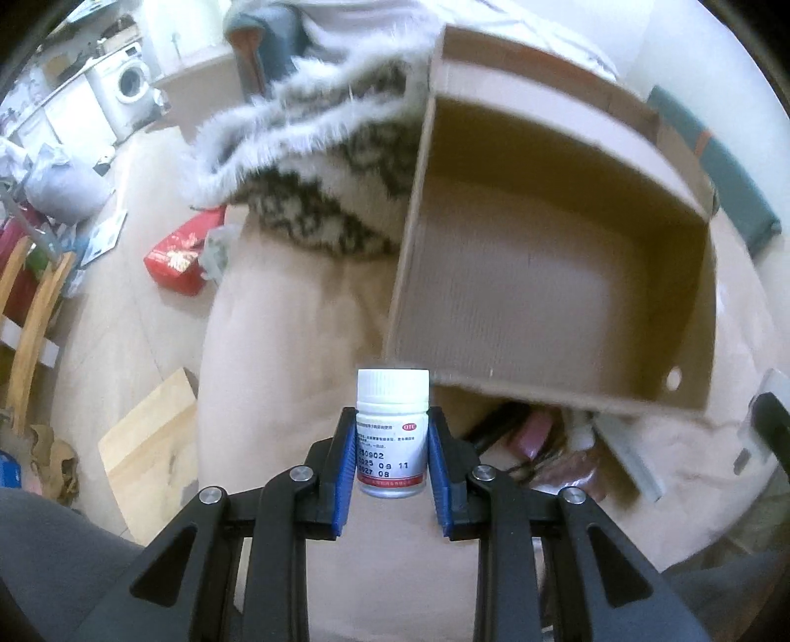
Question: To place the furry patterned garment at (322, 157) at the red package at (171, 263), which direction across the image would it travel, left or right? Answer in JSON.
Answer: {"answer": "left"}

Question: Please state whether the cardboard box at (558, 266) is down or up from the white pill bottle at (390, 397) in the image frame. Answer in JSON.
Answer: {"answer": "up"}

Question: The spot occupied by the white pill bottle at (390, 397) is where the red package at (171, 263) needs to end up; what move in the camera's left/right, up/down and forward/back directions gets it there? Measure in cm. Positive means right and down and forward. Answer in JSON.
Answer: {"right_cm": 61, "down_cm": 22, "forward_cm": -57}

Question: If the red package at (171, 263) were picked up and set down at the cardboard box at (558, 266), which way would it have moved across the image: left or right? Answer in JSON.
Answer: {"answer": "right"}

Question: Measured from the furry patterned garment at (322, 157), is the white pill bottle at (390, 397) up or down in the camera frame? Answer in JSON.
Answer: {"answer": "down"}

